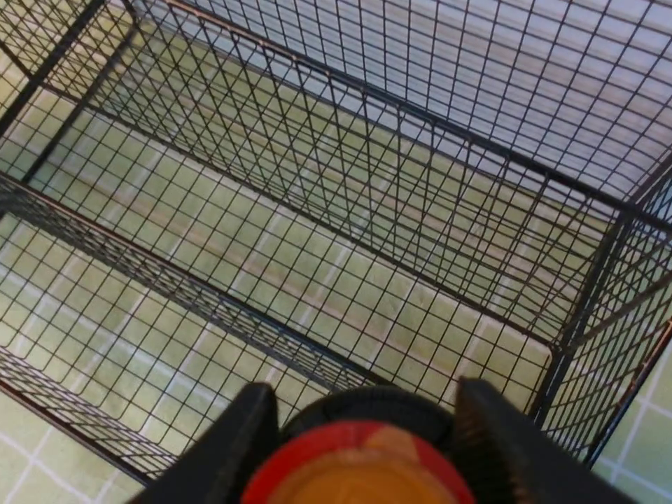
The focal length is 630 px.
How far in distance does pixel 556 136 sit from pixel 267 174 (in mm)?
177

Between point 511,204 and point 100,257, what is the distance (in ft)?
0.813

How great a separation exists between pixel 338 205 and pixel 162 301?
123 mm

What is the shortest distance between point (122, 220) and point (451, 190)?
8.25 inches

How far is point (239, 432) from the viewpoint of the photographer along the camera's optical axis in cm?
9.4

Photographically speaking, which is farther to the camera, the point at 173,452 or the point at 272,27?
the point at 272,27

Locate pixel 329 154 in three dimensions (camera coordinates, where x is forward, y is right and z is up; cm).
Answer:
(41.2, -0.4, 6.3)

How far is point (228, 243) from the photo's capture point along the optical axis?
0.398 m

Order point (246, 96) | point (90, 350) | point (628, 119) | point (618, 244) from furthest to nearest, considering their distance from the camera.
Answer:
point (246, 96), point (90, 350), point (618, 244), point (628, 119)

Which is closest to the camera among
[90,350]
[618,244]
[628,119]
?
[628,119]

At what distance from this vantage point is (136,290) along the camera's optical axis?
1.286 ft

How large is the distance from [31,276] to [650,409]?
0.374m

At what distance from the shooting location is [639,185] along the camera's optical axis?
0.329 meters

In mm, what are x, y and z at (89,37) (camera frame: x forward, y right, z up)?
(448, -170, 149)

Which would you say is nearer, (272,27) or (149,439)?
(149,439)

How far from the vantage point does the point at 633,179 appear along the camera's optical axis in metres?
0.329

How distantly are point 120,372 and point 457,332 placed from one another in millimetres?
199

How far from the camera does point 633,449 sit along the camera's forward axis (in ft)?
1.131

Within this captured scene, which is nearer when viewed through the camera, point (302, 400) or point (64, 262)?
point (302, 400)

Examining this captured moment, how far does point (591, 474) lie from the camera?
81 mm

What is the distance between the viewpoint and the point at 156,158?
419 millimetres

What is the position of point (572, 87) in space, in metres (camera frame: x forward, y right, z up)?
(0.298, 0.111, 0.077)

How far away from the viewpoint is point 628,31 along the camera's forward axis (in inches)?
10.17
